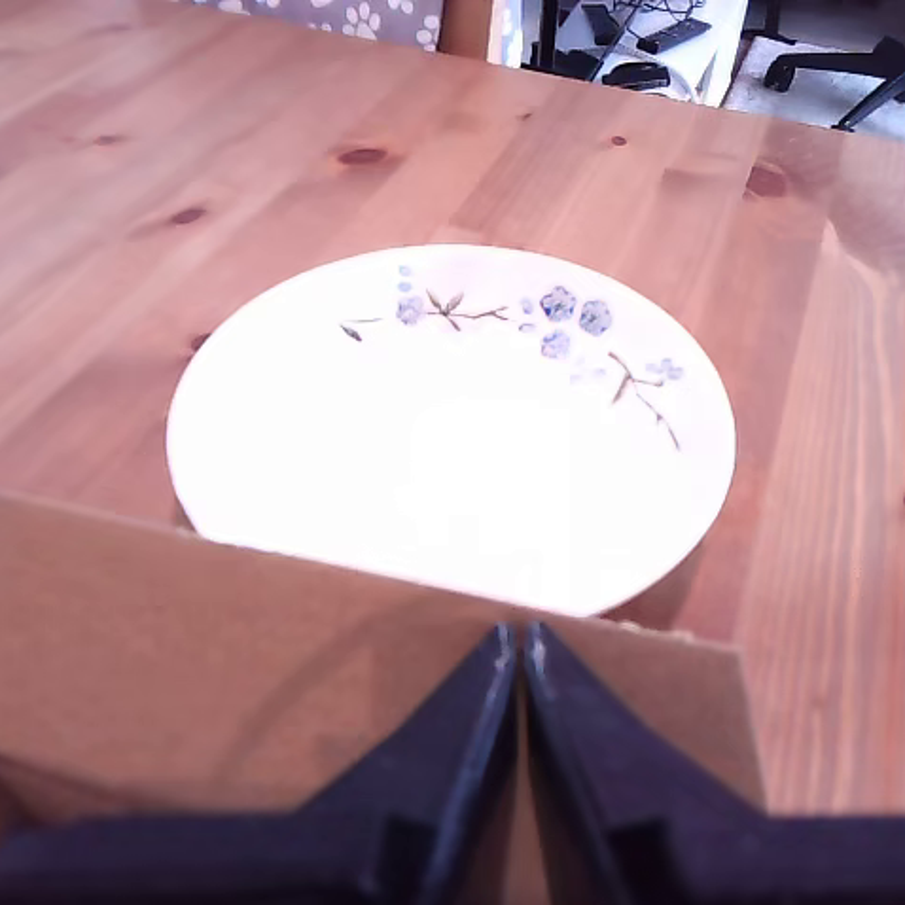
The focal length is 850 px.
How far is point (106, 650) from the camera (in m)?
0.15
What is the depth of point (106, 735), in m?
0.15
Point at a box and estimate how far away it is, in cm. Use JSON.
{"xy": [173, 671], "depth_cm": 14.6}
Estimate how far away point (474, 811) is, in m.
0.09
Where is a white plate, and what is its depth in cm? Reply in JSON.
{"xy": [354, 426], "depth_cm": 33.4}
